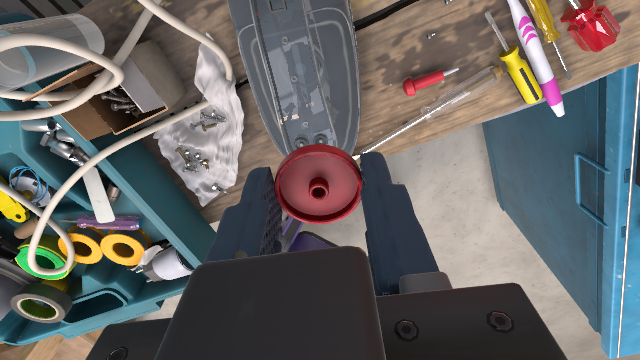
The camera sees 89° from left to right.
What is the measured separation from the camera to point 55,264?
35.9 centimetres

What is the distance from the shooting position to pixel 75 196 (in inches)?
12.38

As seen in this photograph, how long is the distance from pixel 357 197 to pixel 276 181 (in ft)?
0.13

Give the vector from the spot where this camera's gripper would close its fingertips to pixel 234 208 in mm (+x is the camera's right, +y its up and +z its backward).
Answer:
(-33, -9, 32)

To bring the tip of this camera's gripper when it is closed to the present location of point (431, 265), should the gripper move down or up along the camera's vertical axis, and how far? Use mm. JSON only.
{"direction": "down", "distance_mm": 21}

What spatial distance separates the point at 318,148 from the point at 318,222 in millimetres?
40

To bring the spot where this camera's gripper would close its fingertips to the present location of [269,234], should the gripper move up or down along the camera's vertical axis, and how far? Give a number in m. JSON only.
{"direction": "down", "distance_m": 0.021}

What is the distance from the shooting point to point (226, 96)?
0.980 feet

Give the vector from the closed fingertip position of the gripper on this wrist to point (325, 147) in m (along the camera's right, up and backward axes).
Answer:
(0.003, 0.016, 0.014)

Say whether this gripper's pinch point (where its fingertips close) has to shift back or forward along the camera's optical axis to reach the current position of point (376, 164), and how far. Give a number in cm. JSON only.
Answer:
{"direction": "back", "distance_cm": 2.2}

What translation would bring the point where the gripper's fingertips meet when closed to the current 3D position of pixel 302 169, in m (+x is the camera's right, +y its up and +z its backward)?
(-0.008, 0.007, 0.007)

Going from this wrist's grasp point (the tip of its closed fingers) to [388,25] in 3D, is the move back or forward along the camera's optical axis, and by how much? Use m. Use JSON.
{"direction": "forward", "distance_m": 0.120}

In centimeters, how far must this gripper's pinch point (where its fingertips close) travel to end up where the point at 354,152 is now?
19.3

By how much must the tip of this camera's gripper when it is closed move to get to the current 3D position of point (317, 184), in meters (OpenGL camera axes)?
(-0.001, 0.000, 0.010)

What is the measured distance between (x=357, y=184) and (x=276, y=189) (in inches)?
1.52

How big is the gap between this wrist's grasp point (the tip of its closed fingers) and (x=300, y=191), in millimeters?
10

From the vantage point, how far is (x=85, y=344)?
1197 mm

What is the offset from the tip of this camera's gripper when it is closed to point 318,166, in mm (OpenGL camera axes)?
(0, 8, 7)

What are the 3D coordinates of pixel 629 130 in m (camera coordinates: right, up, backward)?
(0.386, 0.062, -0.405)

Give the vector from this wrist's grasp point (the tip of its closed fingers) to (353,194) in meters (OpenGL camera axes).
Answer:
(0.017, -0.005, -0.001)
